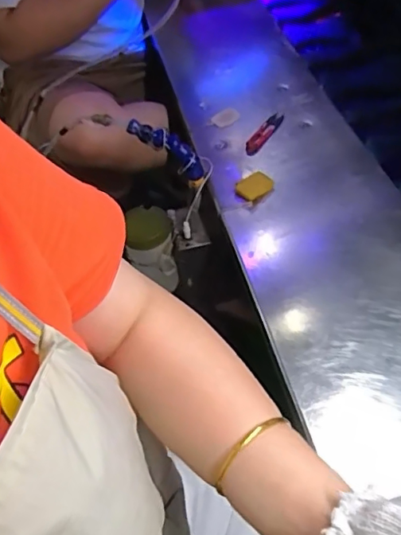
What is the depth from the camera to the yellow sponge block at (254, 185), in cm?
72.9
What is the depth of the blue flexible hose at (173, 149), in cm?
71.9
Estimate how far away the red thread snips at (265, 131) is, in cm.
81.7
